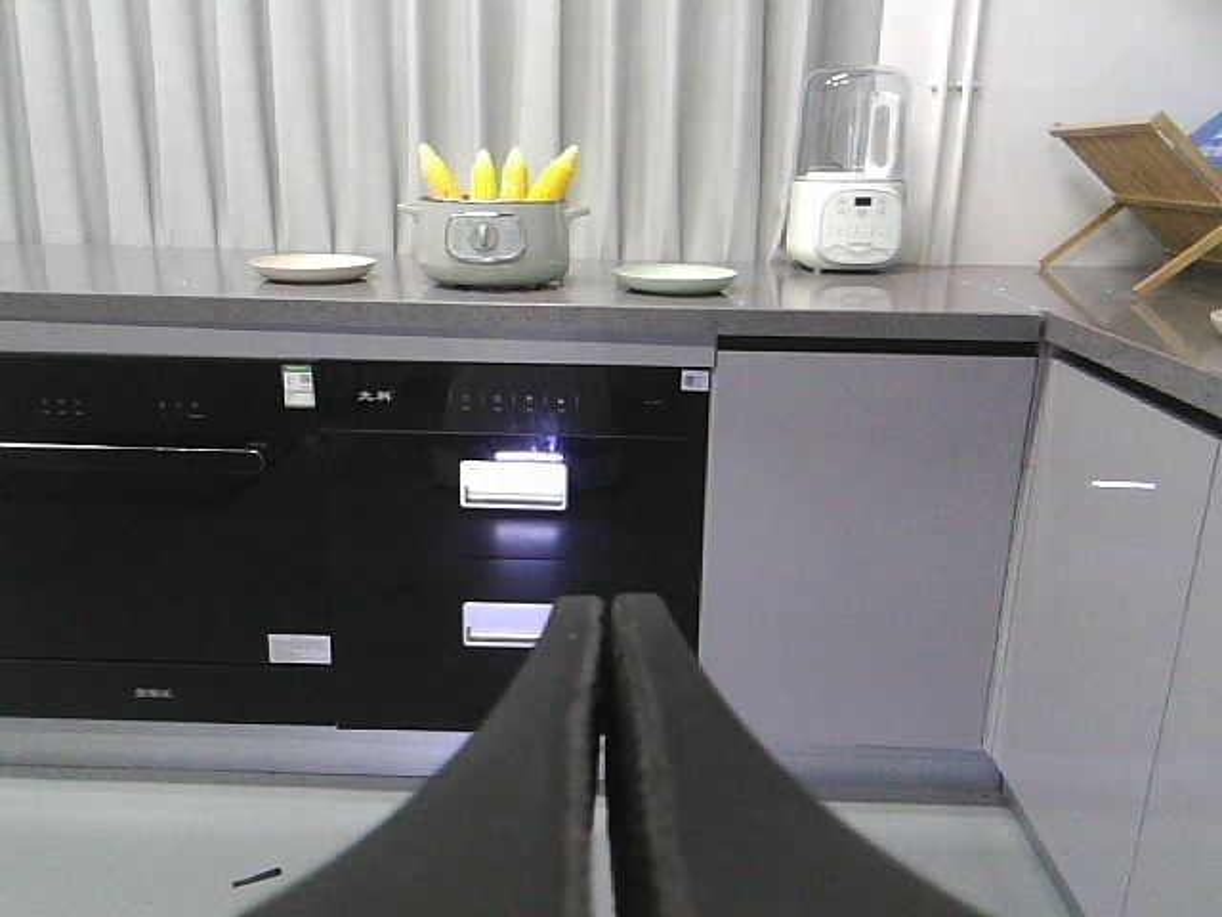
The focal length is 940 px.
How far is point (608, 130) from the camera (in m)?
1.941
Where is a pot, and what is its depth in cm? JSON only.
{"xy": [489, 243], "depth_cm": 141.0}
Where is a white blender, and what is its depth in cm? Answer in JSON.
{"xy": [846, 172], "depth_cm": 179.4}
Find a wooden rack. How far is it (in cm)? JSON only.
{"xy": [1144, 180], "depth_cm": 165.0}
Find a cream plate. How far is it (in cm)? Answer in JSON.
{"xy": [312, 268], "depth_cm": 148.6}
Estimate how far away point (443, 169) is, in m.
1.514
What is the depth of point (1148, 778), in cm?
106.4
